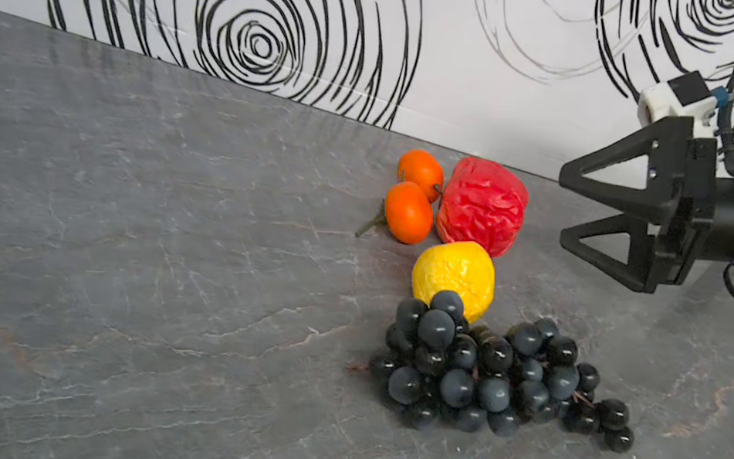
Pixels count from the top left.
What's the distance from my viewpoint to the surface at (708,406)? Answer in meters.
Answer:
About 0.38 m.
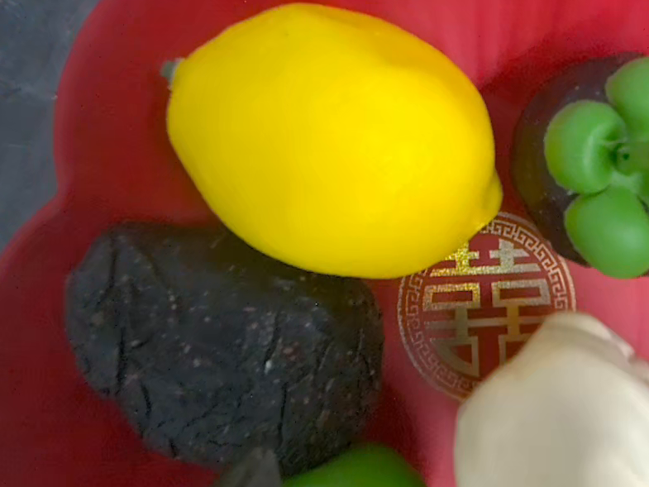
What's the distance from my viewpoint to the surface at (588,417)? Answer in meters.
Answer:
About 0.13 m.
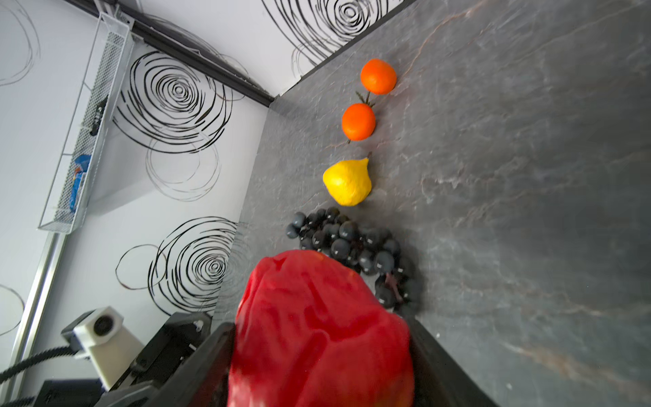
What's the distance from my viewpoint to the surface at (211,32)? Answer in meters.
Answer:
About 0.58 m.
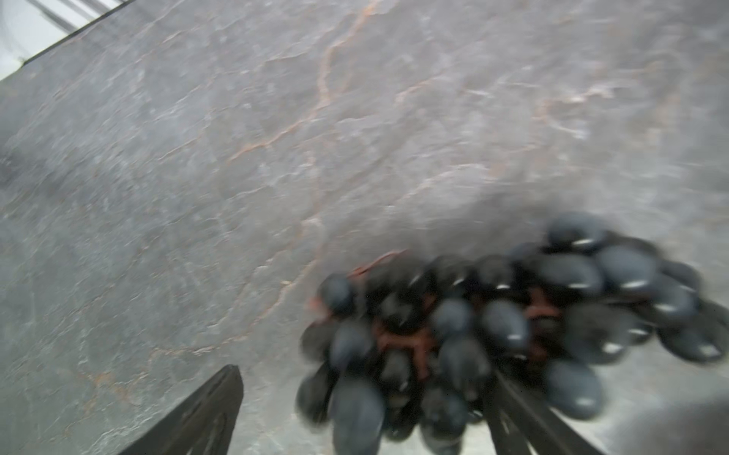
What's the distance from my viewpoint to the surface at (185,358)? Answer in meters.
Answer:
About 0.17 m.
